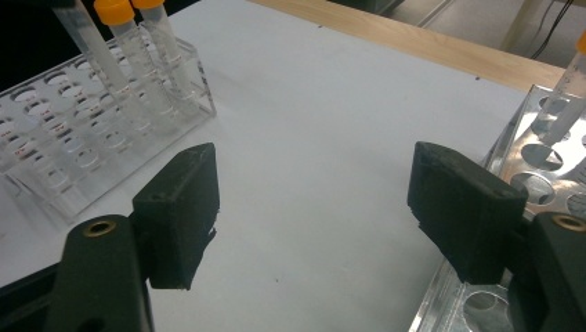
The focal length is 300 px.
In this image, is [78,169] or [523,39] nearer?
[78,169]

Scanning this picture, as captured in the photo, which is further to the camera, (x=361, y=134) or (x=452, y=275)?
(x=361, y=134)

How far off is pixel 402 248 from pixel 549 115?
114 mm

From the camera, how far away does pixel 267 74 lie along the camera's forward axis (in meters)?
0.335

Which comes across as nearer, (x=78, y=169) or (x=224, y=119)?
(x=78, y=169)

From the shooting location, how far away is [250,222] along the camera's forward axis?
22.3cm

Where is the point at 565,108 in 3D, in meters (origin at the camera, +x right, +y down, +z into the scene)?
(0.138, -0.029, 0.150)

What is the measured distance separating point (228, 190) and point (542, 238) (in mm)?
208

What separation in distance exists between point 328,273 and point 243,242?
6.2cm

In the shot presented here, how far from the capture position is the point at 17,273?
209 millimetres

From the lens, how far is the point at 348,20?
1.446ft

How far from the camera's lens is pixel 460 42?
38.9cm

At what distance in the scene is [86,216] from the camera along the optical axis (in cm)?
23.3

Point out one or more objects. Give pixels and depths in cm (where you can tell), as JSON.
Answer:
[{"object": "grey rack", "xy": [546, 187], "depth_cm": 14.4}, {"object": "clear rack", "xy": [61, 147]}]

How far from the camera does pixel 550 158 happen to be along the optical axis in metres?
0.154

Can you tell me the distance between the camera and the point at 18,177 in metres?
0.187

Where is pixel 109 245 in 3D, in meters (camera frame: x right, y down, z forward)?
(-0.038, 0.017, 0.062)

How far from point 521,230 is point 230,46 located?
371 mm
